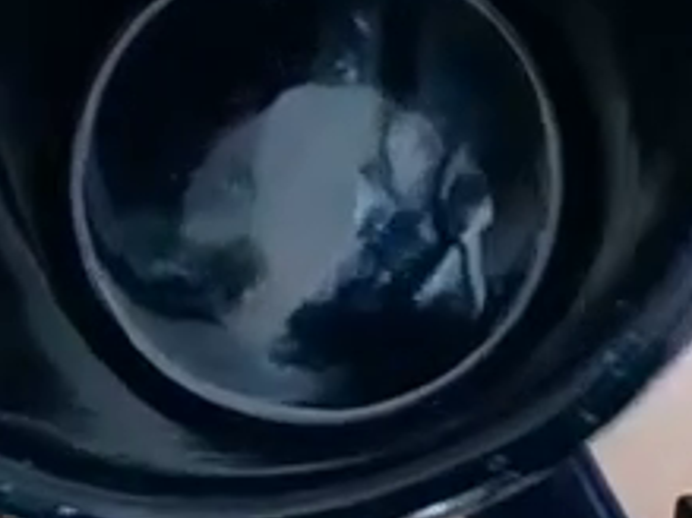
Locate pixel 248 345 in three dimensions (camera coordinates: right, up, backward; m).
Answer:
(-0.014, -0.013, -0.154)

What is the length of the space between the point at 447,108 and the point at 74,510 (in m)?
0.094

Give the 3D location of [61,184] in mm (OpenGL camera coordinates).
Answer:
(-41, 10, -154)

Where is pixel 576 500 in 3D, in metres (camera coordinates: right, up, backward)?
(0.026, -0.027, -0.110)

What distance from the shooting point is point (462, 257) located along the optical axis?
0.504 ft

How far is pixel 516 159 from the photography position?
0.155m

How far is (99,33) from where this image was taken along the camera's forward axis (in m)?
0.155

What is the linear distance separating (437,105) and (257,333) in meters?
0.044

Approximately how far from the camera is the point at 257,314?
0.507 feet

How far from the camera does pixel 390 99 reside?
0.158 metres

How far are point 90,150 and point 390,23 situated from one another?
1.92 inches

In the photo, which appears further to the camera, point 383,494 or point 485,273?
point 485,273

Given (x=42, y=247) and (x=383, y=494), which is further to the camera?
(x=42, y=247)

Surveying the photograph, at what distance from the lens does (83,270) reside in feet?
0.504

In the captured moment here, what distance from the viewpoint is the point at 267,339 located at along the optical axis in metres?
0.154

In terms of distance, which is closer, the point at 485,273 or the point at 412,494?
the point at 412,494

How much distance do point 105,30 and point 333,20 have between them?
3.4 centimetres

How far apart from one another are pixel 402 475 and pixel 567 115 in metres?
0.082

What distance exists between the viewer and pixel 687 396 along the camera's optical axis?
0.543ft

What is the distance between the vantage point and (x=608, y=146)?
0.446 feet

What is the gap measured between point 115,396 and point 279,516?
0.059 meters
